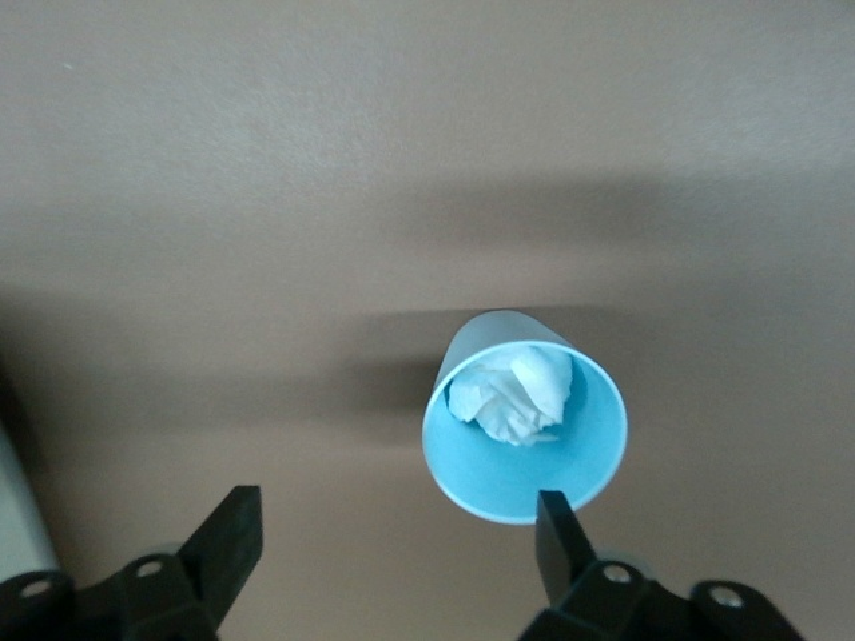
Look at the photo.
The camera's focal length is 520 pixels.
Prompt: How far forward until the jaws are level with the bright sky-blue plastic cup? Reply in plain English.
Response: Around 6.5 cm to go.

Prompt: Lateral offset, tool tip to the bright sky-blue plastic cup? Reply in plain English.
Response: 3.7 cm to the right, more or less.

